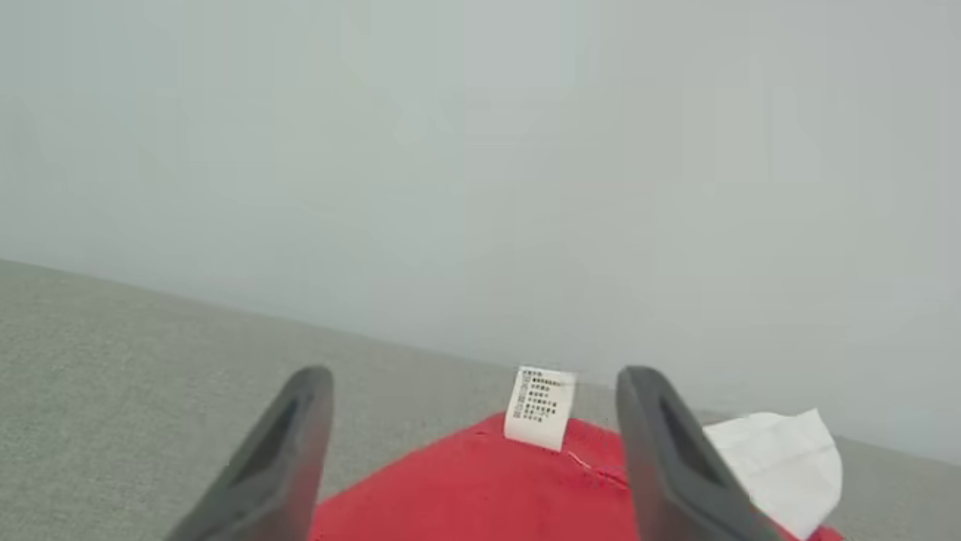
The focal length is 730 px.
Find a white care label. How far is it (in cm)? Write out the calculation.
Location: (541, 392)
Endpoints: (531, 443), (548, 370)
Apparent size = √((548 − 531)² + (443 − 370)²) = 75 px
Real size ≈ 3.1 cm
Distance = focal length × real size ÷ apparent size = 730 × 3.1 ÷ 75 = 30.2 cm
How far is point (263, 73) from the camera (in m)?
0.533
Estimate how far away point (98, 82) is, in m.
0.531
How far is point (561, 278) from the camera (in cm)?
61.5
